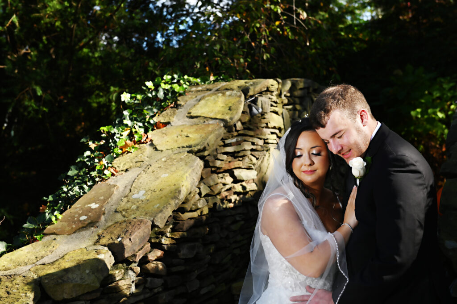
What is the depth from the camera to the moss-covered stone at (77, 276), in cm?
288.0
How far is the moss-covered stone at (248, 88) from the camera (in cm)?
455.0
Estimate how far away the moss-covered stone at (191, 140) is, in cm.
387.7
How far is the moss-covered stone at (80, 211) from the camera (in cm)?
332.7
